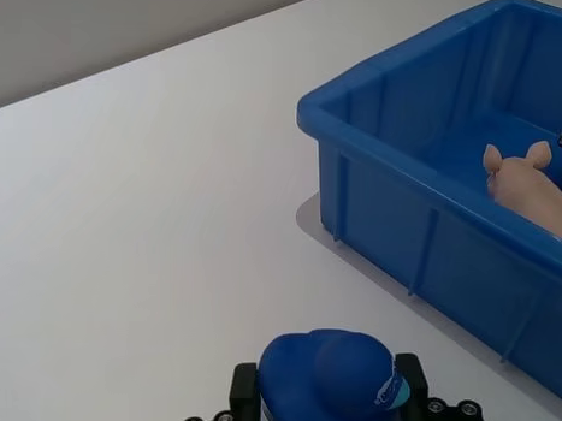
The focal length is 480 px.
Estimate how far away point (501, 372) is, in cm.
18.8
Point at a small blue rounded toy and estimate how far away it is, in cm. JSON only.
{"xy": [332, 387], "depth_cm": 14.4}
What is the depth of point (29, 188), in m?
0.271
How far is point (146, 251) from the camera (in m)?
0.236
